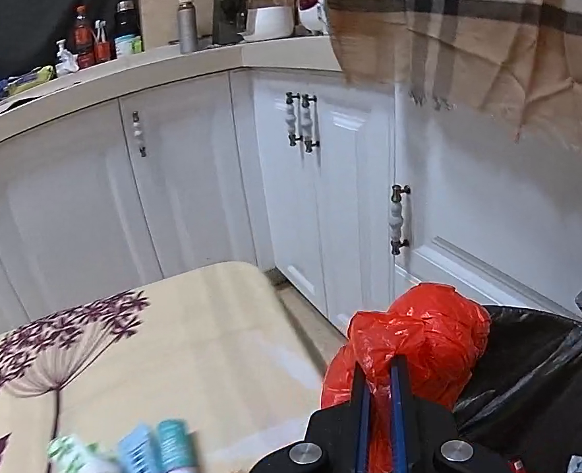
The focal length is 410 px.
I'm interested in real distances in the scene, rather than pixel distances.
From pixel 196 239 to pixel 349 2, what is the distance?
2.764ft

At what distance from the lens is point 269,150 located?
3.450 ft

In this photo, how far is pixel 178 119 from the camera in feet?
3.251

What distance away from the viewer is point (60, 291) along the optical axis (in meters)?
0.999

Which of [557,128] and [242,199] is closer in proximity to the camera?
[557,128]

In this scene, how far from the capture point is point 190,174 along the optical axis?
1.066 meters

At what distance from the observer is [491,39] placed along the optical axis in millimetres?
312

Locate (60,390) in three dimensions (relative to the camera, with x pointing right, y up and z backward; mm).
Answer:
(-170, -101, -240)

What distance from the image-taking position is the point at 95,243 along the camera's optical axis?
39.65 inches

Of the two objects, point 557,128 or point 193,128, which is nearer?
point 557,128

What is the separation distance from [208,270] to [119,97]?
75.3 centimetres

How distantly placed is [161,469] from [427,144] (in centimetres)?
49.6

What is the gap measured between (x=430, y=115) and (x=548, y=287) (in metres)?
0.270

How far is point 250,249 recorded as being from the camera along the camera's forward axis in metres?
1.256

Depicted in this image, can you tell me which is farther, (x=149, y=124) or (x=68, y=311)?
(x=149, y=124)

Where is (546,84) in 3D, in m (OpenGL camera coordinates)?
(0.208, 0.136, -0.277)

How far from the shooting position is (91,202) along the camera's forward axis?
96.2 centimetres

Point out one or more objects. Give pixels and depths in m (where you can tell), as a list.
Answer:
- cluttered counter [64,81]: 1.244 m
- floral cloth [64,358]: 0.268 m
- black bag [559,398]: 0.299 m
- crumpled red plastic bag [427,338]
